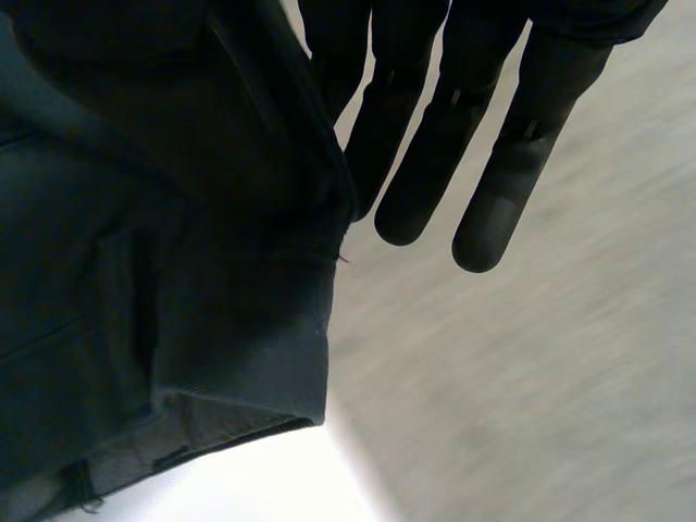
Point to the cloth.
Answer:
[164,273]

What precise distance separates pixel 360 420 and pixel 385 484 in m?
0.09

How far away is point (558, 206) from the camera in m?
0.53

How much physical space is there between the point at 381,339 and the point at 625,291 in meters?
0.30

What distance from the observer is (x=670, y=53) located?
497mm

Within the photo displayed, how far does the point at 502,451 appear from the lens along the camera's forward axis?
539mm

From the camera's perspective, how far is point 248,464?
0.42 metres

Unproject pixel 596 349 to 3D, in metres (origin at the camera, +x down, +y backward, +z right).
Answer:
(0.111, -0.512, 0.304)

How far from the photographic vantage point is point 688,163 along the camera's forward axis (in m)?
0.49

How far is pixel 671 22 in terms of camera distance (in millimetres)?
497

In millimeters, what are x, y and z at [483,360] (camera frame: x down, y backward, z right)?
(132, -549, 179)

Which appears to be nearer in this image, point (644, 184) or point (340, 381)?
point (644, 184)

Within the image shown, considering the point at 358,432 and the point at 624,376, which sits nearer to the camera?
the point at 624,376

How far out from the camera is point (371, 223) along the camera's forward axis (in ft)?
1.95

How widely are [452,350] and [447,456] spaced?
139 mm

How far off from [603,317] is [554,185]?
17.0cm

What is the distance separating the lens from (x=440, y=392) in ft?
1.85
